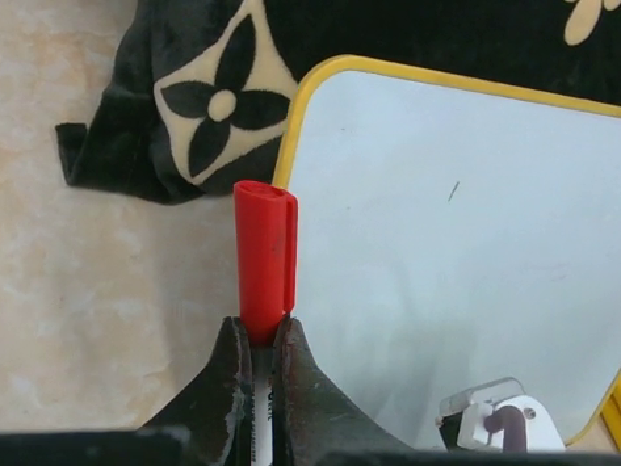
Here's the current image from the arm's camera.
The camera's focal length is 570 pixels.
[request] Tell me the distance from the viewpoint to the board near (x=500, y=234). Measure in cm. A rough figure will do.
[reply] 33 cm
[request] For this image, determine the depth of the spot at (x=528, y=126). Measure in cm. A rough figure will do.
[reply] 30 cm
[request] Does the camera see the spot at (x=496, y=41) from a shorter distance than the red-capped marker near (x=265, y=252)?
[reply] No
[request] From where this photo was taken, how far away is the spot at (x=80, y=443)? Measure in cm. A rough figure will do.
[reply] 3 cm
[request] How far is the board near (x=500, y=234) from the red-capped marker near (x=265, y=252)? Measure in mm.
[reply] 238 mm
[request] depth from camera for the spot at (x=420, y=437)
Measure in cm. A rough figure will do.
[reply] 41 cm
